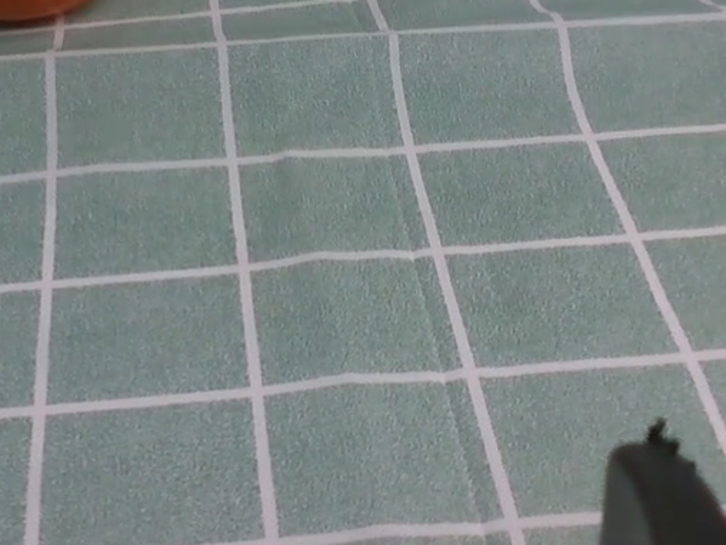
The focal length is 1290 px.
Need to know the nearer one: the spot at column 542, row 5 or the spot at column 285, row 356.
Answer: The spot at column 285, row 356.
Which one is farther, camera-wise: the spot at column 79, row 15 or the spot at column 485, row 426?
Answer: The spot at column 79, row 15.
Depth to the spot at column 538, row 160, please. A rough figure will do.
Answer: Around 352 millimetres.
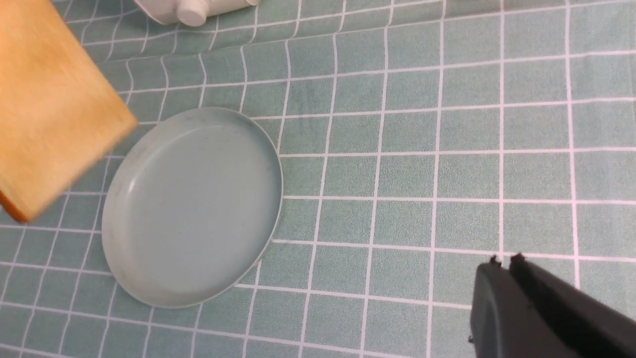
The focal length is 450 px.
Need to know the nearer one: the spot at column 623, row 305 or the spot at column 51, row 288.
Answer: The spot at column 623, row 305.
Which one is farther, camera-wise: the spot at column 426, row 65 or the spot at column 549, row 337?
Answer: The spot at column 426, row 65.
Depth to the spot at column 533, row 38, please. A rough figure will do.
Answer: Around 376 millimetres.
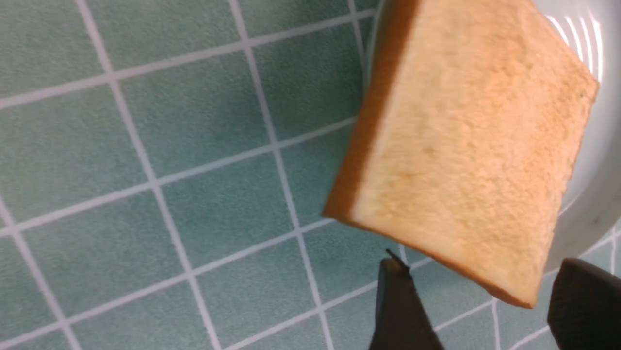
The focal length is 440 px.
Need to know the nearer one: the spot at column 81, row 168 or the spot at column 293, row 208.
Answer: The spot at column 81, row 168.
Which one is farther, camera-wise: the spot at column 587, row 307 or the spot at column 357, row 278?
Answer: The spot at column 357, row 278.
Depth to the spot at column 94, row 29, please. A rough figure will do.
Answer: Around 138 millimetres.
